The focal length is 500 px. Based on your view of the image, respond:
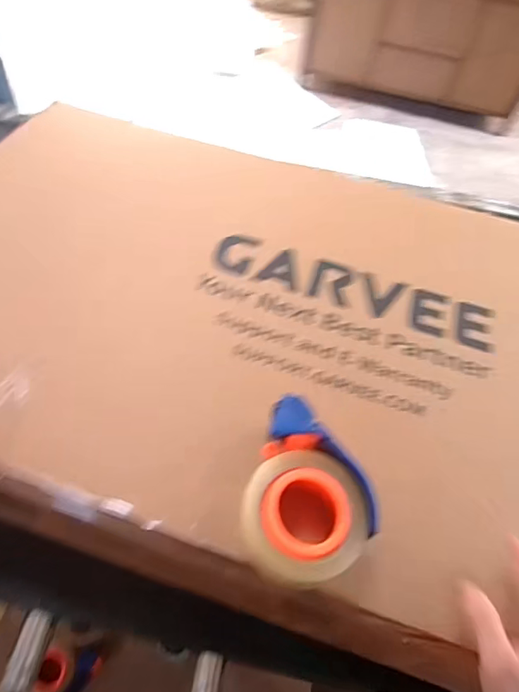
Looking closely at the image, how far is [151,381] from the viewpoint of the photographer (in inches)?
22.12

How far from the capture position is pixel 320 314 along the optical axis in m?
0.632

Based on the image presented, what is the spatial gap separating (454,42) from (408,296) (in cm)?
212.4

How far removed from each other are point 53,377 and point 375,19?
2486 mm

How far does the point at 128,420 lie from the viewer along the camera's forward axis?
54.6cm

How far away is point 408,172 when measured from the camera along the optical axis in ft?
7.802

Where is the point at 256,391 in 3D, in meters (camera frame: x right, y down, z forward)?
(-0.003, 0.051, 0.571)

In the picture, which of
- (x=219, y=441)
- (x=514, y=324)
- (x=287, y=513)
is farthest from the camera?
(x=514, y=324)

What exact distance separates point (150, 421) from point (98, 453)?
62mm

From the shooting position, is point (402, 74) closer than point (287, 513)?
No

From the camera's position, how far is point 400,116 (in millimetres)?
2574

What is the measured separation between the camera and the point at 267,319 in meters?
0.615

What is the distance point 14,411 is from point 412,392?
1.425 feet

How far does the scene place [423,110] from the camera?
2.504 meters

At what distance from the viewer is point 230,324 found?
1.981 feet

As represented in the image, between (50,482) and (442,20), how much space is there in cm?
252.4

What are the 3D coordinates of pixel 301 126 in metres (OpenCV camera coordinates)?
(0.224, -1.176, 2.608)

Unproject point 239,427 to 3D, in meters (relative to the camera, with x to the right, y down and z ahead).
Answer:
(-0.023, 0.089, 0.557)

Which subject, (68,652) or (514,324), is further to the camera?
(68,652)

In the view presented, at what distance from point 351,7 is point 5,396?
2.515 meters

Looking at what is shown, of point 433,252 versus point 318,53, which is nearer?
point 433,252

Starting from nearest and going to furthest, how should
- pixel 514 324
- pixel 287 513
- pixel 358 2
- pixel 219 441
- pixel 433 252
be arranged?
pixel 287 513
pixel 219 441
pixel 514 324
pixel 433 252
pixel 358 2

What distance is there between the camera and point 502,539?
18.47 inches
